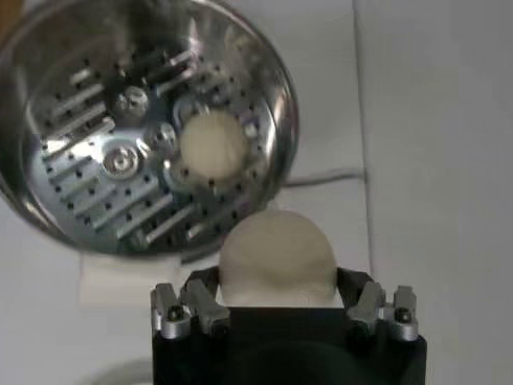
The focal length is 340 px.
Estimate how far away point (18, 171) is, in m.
0.34
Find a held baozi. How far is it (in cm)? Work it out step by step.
Pixel: (274, 257)
Edge pixels: (220, 258), (335, 258)
Span in pixels = 335 - 220 = 115 px
Real span ≈ 7.7 cm
Depth = focal length * real span / span in pixels = 340 * 7.7 / 115 = 22.8 cm
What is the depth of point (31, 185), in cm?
35.0
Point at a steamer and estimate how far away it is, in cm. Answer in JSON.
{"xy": [136, 121], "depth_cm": 39.5}
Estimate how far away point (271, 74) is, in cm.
37.8
